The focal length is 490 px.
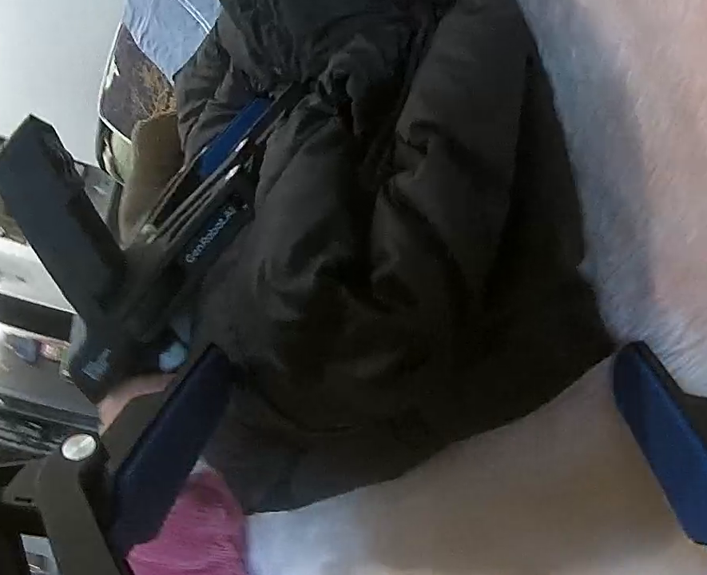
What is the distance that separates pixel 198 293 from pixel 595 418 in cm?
15.8

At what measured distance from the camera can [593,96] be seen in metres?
0.117

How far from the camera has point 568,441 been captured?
0.115m

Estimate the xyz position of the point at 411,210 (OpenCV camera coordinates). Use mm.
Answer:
(14, -19, 121)

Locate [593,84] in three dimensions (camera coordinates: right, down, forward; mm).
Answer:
(66, -55, 117)

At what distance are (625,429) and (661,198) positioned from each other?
0.056m

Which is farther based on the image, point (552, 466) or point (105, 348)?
point (105, 348)

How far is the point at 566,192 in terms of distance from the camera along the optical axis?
0.410ft

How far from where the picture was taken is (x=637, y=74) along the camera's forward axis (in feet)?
0.338

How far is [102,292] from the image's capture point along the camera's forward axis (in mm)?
196

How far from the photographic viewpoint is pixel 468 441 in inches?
5.74

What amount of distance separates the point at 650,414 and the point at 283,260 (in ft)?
0.304

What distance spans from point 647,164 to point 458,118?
0.164 feet

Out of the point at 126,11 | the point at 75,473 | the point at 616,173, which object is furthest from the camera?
the point at 126,11

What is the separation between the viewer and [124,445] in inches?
3.33

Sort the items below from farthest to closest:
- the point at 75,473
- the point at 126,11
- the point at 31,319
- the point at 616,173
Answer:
1. the point at 31,319
2. the point at 126,11
3. the point at 616,173
4. the point at 75,473

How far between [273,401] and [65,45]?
1889 millimetres

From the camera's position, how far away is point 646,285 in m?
0.101

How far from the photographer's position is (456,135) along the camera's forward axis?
11.9cm

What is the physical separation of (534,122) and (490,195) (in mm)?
33

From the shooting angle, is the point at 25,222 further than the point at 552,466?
Yes

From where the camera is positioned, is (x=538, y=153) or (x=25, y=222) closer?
(x=538, y=153)

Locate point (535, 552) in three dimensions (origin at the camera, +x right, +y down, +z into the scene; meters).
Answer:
(0.046, 0.074, 0.114)
